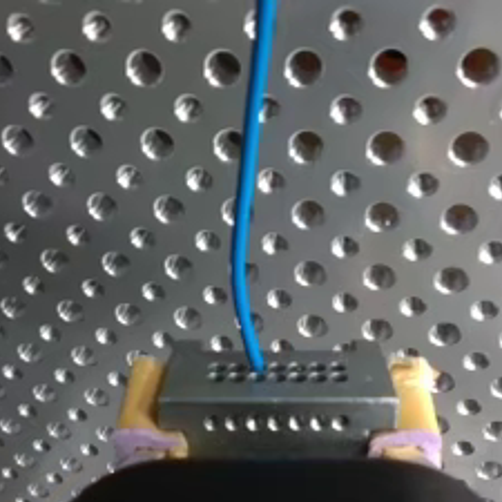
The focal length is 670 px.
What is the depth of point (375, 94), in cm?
16.2
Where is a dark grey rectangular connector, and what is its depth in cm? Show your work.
Location: (302, 409)
Edge pixels: (159, 399), (396, 399)
Size in pixels = 396 - 159 = 237 px
Real size: about 3.9 cm
Distance = focal length * real size / size in pixels = 670 * 3.9 / 237 = 11.0 cm
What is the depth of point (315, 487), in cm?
8.1
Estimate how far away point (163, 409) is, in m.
0.113
